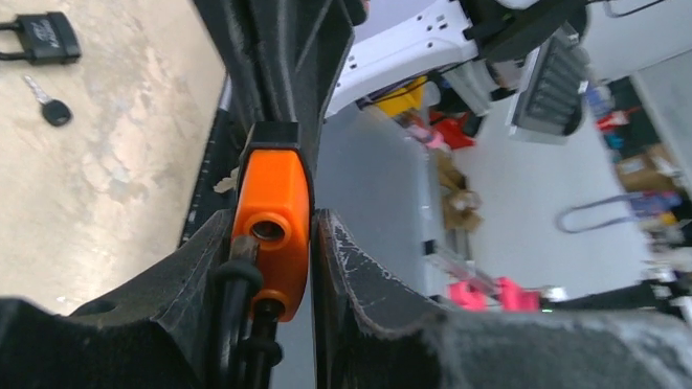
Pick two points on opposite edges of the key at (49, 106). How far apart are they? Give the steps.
Actual span ≈ 5.6 cm
Endpoints: (25, 82), (66, 123)
Span in the image = √((66 - 25)² + (123 - 82)²) = 58 px
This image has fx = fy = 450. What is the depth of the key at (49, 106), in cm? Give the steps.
Depth = focal length × actual span / span in the image = 450 × 5.6 / 58 = 43.4 cm
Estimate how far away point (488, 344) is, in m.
0.031
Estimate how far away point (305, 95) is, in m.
0.170
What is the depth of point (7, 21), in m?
0.466
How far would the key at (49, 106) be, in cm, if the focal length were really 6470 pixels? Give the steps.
Depth = focal length × actual span / span in the image = 6470 × 5.6 / 58 = 624.7 cm
